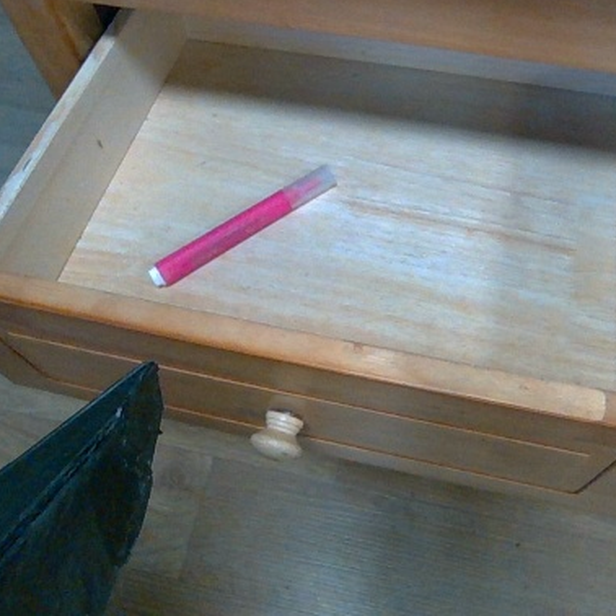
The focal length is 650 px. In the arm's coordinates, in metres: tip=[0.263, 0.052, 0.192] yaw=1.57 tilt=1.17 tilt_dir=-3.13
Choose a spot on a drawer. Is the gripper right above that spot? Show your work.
Drawer: at (331, 359)
Spot straight below the gripper: (398, 600)
Offset right in the picture ≈ -0.025 m
Offset up in the picture ≈ 0.069 m
Picture right, in the arm's axes = (cos(yaw), sin(yaw)) = (cos(1.57), sin(1.57)) = (0.001, 1.000)
Picture up, in the arm's axes = (-sin(yaw), cos(yaw)) = (-1.000, 0.001)
Move = offset right × picture right + offset up × picture up = -0.025 × (0.001, 1.000) + 0.069 × (-1.000, 0.001) = (-0.069, -0.025) m
Target = tip + move = (0.263, 0.052) + (-0.069, -0.025) = (0.194, 0.027) m
Distance to move = √((-0.069)² + (-0.025)²) = 0.073 m
Lined up (within 0.02 m)? 0.073 ≥ 0.02, so no
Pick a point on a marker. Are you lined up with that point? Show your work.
Marker: at (243, 227)
Spot straight below the gripper: (398, 600)
Offset right in the picture ≈ -0.090 m
Offset up in the picture ≈ 0.199 m
Picture right, in the arm's axes = (cos(yaw), sin(yaw)) = (cos(1.57), sin(1.57)) = (0.001, 1.000)
Picture up, in the arm's axes = (-sin(yaw), cos(yaw)) = (-1.000, 0.001)
Move = offset right × picture right + offset up × picture up = -0.090 × (0.001, 1.000) + 0.199 × (-1.000, 0.001) = (-0.199, -0.090) m
Target = tip + move = (0.263, 0.052) + (-0.199, -0.090) = (0.064, -0.038) m
Distance to move = √((-0.199)² + (-0.090)²) = 0.218 m
Lined up (within 0.02 m)? 0.218 ≥ 0.02, so no
